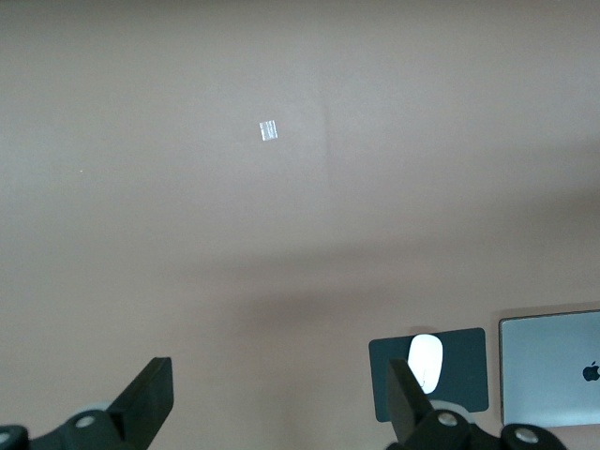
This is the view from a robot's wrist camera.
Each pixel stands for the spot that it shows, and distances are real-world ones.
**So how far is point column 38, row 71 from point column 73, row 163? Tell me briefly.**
Looks like 15.3 centimetres.

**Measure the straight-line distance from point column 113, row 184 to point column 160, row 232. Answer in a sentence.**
I'd say 11.3 centimetres.

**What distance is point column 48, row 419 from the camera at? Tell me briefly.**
Roughly 67.9 centimetres.

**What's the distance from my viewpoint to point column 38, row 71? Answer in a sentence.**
That's 58.5 centimetres.

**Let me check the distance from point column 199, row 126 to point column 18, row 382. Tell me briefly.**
Around 58.3 centimetres, point to point.

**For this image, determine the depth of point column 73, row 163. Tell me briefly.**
About 60.8 centimetres from the camera.

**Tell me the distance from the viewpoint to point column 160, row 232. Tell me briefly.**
Maybe 62.4 centimetres.

